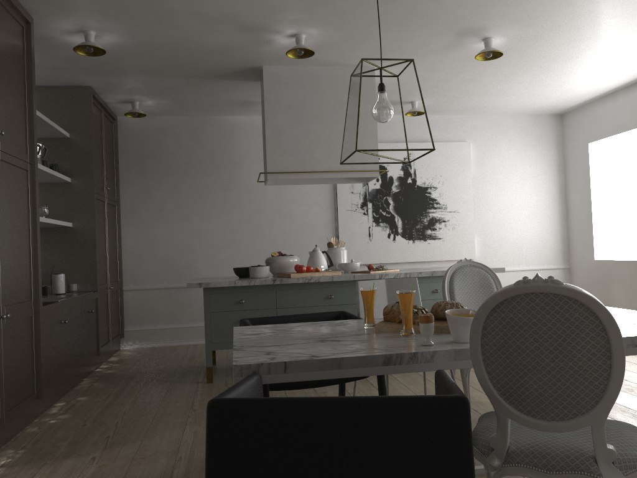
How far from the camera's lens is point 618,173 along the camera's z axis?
6.12m

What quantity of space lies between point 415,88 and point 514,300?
4070 mm

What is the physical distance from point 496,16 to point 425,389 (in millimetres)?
2394

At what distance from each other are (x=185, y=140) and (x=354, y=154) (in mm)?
2195

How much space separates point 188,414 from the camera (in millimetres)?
3164

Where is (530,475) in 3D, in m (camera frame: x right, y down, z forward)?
(0.54, 0.60, 1.40)

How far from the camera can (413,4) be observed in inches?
132

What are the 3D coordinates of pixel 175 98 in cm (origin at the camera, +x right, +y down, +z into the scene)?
(-133, -130, 511)

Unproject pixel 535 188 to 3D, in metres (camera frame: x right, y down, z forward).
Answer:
(2.49, -0.58, 6.35)

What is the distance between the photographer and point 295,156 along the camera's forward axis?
171 inches

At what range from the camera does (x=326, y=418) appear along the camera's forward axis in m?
1.17

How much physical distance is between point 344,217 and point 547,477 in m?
4.66

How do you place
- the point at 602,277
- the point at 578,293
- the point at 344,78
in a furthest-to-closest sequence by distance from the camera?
1. the point at 602,277
2. the point at 344,78
3. the point at 578,293

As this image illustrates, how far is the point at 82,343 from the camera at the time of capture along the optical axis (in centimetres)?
413

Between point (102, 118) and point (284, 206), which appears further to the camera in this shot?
point (284, 206)

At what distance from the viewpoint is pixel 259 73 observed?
14.7ft

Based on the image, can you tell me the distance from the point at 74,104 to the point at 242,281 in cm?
219

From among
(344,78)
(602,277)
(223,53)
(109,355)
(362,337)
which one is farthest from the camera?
(602,277)

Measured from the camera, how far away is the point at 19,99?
3122 millimetres

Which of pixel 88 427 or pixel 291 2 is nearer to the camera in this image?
pixel 88 427

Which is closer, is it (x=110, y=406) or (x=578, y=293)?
(x=578, y=293)

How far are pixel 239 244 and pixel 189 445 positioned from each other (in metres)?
3.32

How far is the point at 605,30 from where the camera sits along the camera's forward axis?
3.89m
